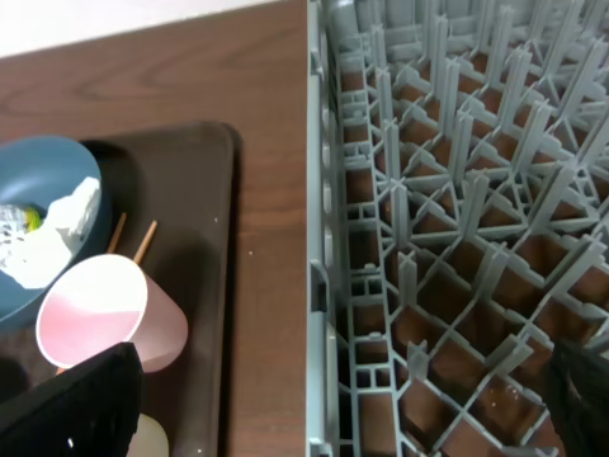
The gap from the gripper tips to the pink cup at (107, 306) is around 25.0 centimetres.
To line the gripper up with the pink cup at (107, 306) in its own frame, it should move 16.1 centimetres to the left and 9.8 centimetres down.
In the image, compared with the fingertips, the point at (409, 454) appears lower.
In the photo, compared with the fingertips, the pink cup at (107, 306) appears higher.
